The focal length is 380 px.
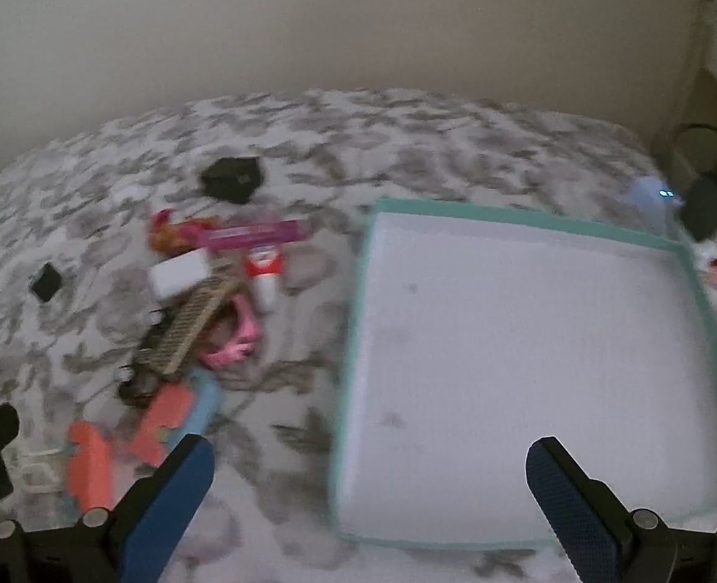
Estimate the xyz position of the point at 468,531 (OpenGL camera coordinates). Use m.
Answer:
(0.060, -0.130, -0.170)

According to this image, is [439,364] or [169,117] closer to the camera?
[439,364]

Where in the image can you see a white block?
[180,271]

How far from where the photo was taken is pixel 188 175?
38.3 centimetres

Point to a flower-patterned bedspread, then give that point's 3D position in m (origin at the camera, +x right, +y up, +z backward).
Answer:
(299, 159), at (-0.061, 0.137, -0.372)

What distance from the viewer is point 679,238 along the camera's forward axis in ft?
0.89

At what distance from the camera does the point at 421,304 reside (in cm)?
26.0

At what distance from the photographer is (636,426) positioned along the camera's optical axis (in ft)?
0.63

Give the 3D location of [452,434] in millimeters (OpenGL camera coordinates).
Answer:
(55, -83, -205)

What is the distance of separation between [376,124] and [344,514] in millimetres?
401

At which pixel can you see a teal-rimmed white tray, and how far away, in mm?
[354,337], 224 mm

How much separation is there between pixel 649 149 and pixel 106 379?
2.648ft

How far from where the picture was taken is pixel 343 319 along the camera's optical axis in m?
0.26

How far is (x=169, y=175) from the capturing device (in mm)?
388

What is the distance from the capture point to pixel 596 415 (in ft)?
0.66

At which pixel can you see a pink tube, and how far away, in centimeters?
(253, 234), 27.6 centimeters

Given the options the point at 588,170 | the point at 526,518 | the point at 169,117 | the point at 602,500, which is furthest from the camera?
the point at 169,117

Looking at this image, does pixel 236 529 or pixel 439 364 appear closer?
pixel 236 529

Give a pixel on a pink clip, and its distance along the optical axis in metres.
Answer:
[238, 340], 0.238 metres

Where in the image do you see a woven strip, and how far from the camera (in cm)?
[189, 328], 22.3 cm

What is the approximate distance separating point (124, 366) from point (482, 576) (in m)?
0.25

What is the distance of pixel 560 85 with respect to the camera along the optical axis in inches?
17.84

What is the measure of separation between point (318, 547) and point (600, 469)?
6.99 inches
